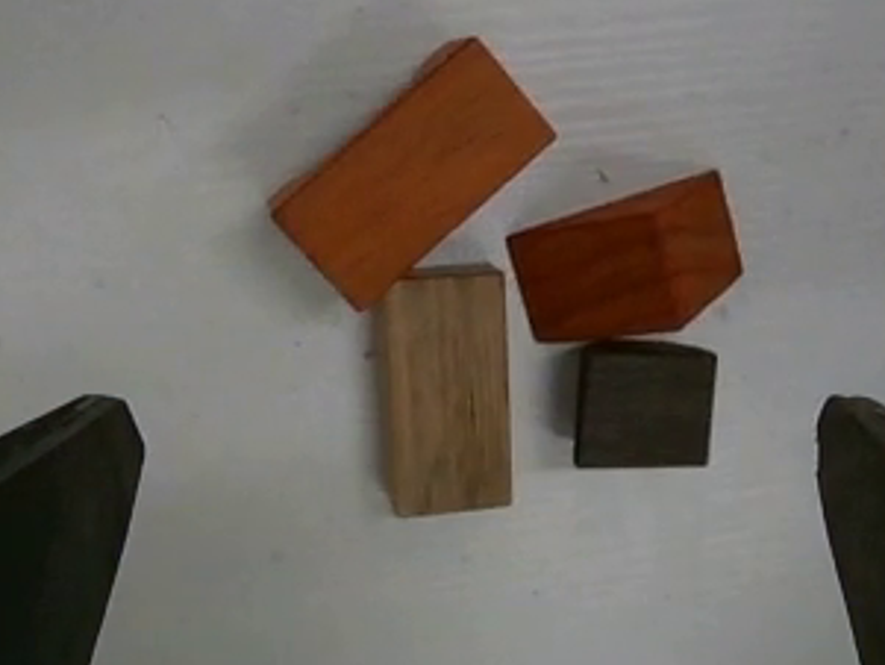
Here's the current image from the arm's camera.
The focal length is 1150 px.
Which vertical edge of the picture, left or right, is nearest to the small dark brown block at pixel 645,392?

right

Suppose the orange-brown block at pixel 639,263 gets flicked horizontally so it leaves the picture as soon as possible. Does it go left or right?

right

Would turning the camera to the left make the small dark brown block at pixel 645,392 drift toward the edge of the frame?

yes

With scissors working up from the picture's bottom, which of the orange-brown block at pixel 639,263 or the small dark brown block at pixel 645,392 do they reach first?

the small dark brown block

